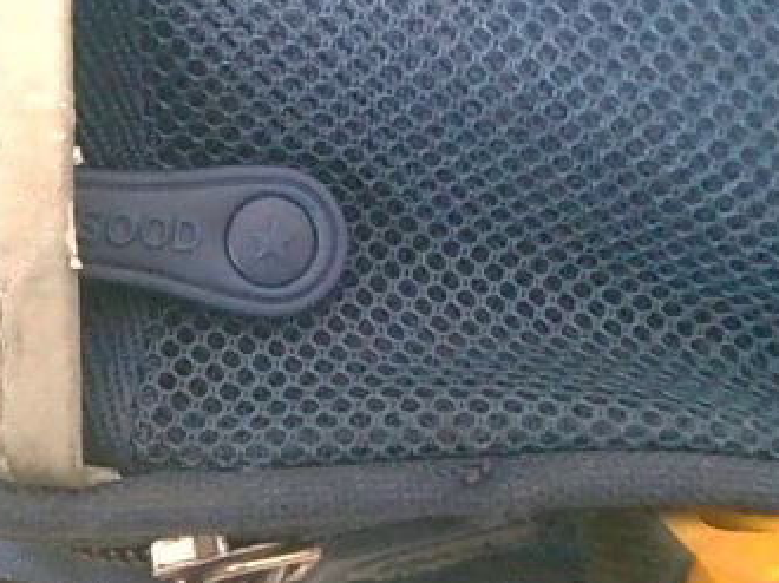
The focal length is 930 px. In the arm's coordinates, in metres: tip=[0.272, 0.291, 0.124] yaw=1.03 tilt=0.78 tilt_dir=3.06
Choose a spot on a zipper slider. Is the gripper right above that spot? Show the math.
Zipper slider: pixel (220, 579)
Going straight down, the gripper lands at: (282, 513)
Error right in the picture ≈ -0.001 m
Error up in the picture ≈ -0.004 m
Picture right, in the arm's axes = (cos(yaw), sin(yaw)) = (cos(1.03), sin(1.03)) = (0.515, 0.857)
Picture up, in the arm's axes = (-sin(yaw), cos(yaw)) = (-0.857, 0.515)
Move = error right × picture right + error up × picture up = -0.001 × (0.515, 0.857) + (-0.004) × (-0.857, 0.515) = (0.003, -0.003) m
Goal = tip + move = (0.272, 0.291) + (0.003, -0.003) = (0.275, 0.288) m
Distance to move = √(0.003² + (-0.003)²) = 0.004 m
Lined up (within 0.02 m)? 0.004 < 0.02, so yes
